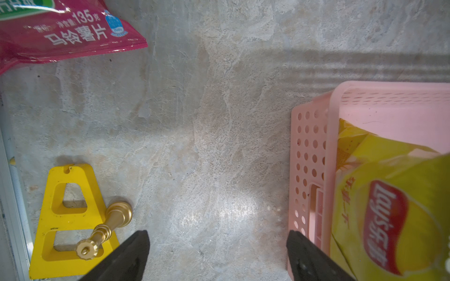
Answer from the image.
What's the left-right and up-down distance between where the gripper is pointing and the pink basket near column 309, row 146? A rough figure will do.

Right: 10 cm, then up: 1 cm.

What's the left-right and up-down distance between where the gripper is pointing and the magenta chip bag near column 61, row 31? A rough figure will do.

Left: 13 cm, then up: 11 cm.

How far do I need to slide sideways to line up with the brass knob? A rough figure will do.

Left: 12 cm.

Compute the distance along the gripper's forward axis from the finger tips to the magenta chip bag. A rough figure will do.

9 cm.

